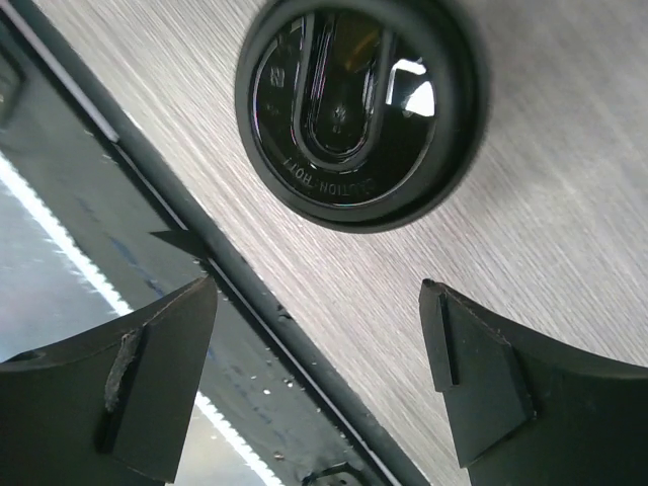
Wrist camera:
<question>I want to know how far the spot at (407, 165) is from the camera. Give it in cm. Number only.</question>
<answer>12.2</answer>
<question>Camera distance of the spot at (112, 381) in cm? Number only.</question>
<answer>7.9</answer>
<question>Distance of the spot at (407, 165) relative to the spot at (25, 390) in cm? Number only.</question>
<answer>10.5</answer>
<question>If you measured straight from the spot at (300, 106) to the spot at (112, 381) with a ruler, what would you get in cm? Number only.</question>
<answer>9.2</answer>
